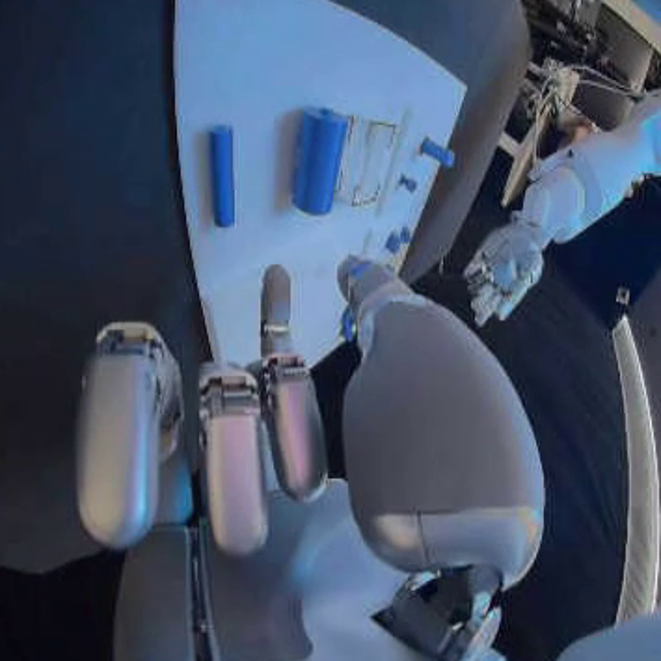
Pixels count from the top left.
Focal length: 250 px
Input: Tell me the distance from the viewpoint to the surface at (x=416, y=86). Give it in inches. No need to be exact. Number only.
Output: 8
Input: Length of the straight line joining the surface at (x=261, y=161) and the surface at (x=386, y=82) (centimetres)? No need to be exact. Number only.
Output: 13
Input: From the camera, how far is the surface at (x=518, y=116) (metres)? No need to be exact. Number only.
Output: 1.01
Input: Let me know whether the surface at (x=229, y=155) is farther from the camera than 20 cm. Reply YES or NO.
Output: NO.
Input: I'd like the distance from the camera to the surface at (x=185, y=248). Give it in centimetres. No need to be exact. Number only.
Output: 14
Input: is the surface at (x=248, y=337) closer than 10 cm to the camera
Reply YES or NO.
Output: NO.
